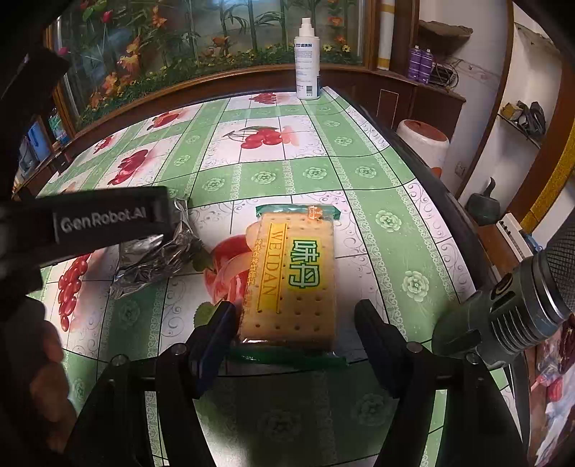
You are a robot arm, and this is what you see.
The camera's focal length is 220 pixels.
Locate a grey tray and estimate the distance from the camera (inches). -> Not in this picture.
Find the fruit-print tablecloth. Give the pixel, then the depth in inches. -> (x=316, y=172), 7.9in
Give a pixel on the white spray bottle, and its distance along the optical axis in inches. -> (x=307, y=60), 11.2in
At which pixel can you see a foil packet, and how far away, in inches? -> (x=157, y=259), 4.9in
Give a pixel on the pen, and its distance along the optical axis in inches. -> Pen not found.
